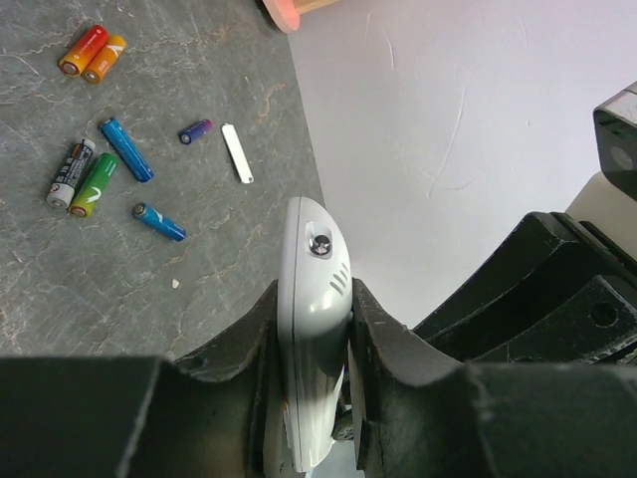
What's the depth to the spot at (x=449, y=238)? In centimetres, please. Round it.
approx. 74 cm
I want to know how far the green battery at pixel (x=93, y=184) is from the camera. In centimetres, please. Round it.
approx. 21 cm
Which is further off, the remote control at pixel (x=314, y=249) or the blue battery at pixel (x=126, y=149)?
the blue battery
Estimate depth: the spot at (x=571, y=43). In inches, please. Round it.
approx. 24 in
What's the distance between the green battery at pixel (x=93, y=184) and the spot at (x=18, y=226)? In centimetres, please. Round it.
approx. 4 cm
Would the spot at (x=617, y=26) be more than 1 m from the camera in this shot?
no
